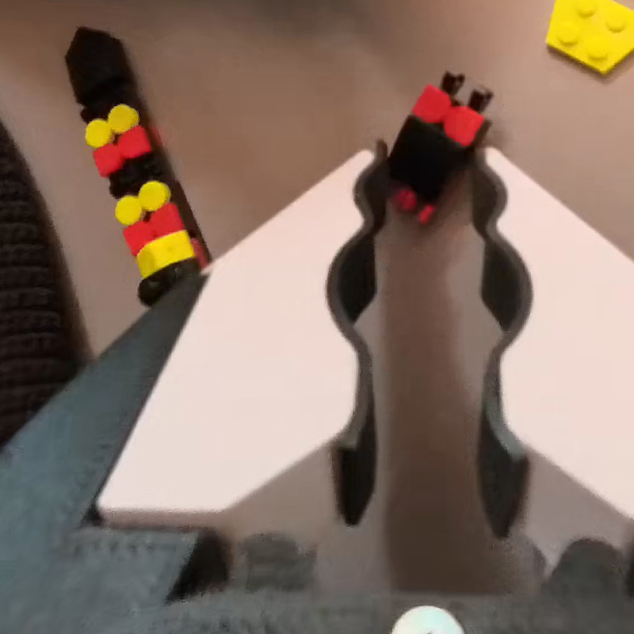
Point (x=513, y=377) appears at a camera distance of 8 cm.
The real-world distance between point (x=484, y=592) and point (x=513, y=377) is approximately 10 cm.
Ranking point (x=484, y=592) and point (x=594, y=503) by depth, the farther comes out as point (x=484, y=592).
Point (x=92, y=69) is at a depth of 19 cm.
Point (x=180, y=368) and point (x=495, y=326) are 9 cm apart.
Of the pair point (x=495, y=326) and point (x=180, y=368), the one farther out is point (x=495, y=326).
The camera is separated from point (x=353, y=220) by 11 cm.
